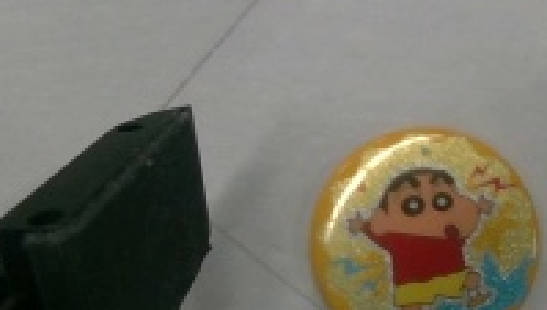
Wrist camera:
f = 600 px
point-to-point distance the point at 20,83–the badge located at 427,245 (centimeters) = 9
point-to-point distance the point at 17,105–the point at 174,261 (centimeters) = 6
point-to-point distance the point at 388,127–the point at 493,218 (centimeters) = 3
